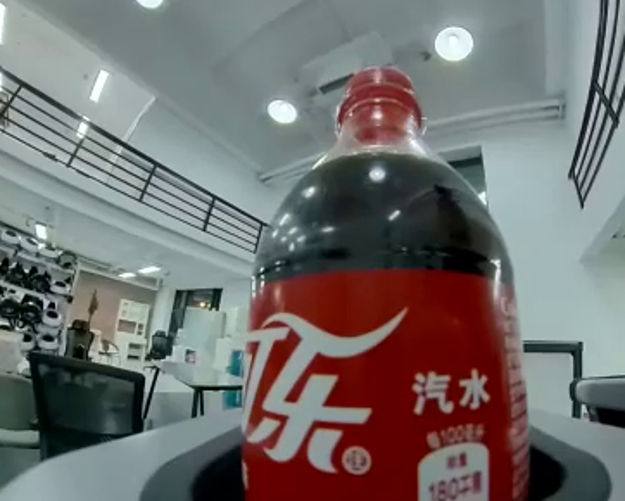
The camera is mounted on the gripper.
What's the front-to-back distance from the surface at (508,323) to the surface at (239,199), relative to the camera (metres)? 5.77 m
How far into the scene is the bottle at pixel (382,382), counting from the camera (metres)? 0.05 m
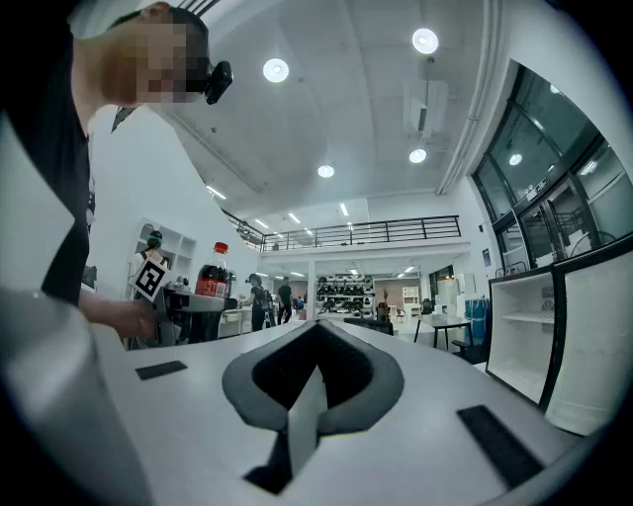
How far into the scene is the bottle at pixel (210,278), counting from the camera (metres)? 0.24 m
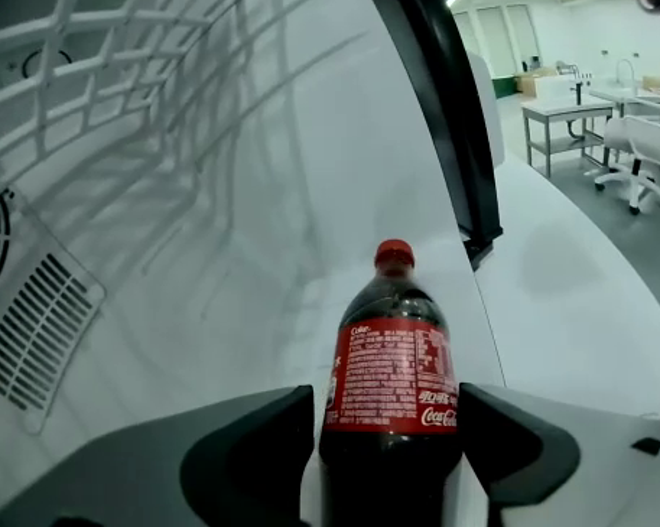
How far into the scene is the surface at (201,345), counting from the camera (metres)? 0.18 m
